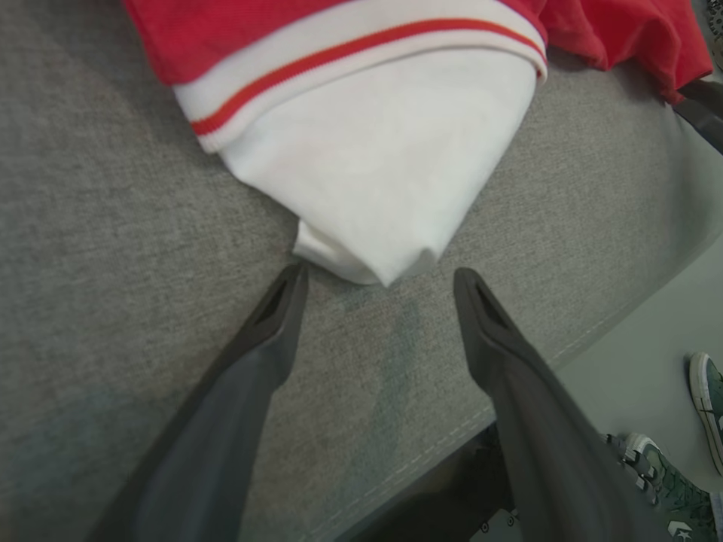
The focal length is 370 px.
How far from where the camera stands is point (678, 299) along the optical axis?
81.1 cm

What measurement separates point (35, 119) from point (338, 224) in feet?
0.224

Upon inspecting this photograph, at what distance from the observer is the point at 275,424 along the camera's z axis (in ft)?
0.311

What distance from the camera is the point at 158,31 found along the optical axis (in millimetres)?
67

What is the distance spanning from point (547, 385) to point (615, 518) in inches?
0.94

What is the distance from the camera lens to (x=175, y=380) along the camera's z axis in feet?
0.274

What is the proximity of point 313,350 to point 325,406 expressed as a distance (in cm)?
1.6

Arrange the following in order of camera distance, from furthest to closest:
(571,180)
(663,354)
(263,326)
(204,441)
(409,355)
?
(663,354)
(571,180)
(409,355)
(263,326)
(204,441)

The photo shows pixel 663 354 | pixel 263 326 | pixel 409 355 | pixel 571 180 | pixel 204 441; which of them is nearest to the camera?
pixel 204 441

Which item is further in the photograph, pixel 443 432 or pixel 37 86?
pixel 443 432

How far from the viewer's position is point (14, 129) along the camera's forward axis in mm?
73

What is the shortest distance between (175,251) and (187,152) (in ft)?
0.081

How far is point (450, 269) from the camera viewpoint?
127 mm

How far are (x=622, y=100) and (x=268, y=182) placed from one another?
22.5 centimetres

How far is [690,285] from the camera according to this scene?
2.811 ft

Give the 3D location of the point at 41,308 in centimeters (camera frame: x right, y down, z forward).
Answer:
(-6.4, 0.7, 7.3)

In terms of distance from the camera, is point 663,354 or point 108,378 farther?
point 663,354

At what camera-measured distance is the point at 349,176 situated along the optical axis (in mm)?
93

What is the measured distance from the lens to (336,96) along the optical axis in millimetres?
93

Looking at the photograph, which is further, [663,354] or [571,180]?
[663,354]

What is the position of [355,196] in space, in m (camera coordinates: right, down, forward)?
(-0.001, -0.019, 0.093)

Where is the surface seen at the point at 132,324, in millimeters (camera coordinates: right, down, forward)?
(-49, 12, 80)

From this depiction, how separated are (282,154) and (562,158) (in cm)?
13.7
